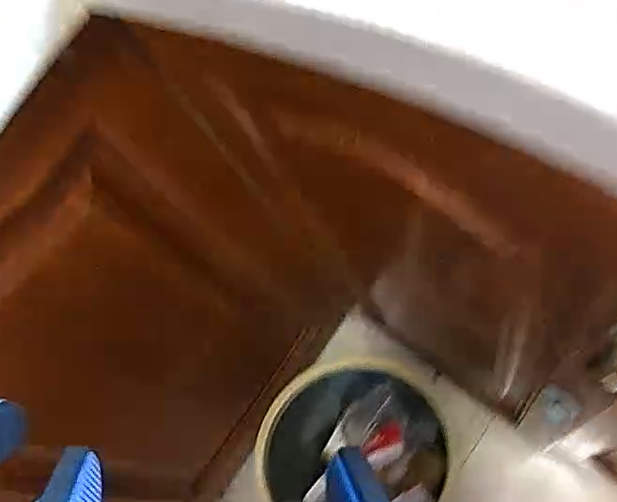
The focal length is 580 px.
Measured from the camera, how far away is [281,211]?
1.822 feet

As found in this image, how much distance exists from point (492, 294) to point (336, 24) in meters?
0.228

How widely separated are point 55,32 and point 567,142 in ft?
0.851

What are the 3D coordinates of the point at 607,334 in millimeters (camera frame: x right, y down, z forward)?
(157, 39, 269)

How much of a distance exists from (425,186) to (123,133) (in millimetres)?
212

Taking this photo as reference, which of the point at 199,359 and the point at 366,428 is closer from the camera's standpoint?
the point at 199,359

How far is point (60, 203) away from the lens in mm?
359

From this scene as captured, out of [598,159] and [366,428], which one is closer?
[598,159]

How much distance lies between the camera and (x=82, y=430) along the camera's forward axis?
0.490 m

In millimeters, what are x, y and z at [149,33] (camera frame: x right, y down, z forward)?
(-91, -134, 322)

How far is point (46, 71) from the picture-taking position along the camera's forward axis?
0.957ft

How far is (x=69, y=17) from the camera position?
0.282 meters

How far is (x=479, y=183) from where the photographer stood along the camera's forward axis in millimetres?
239

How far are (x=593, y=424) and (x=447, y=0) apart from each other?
1.347 feet

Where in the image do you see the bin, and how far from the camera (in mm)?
(266,472), 650 mm

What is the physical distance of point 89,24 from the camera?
0.998 ft

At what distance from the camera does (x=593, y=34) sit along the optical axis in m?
0.151

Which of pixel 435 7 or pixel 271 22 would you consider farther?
pixel 271 22
